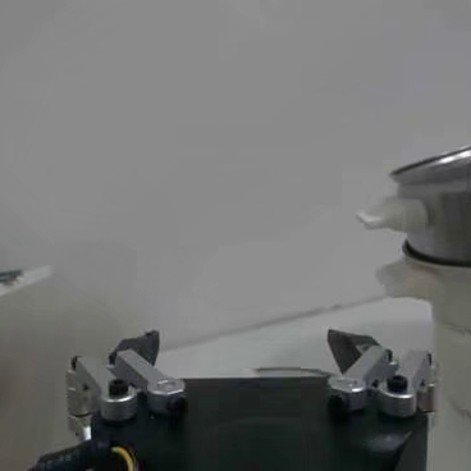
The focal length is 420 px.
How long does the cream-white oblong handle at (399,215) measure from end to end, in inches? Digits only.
2

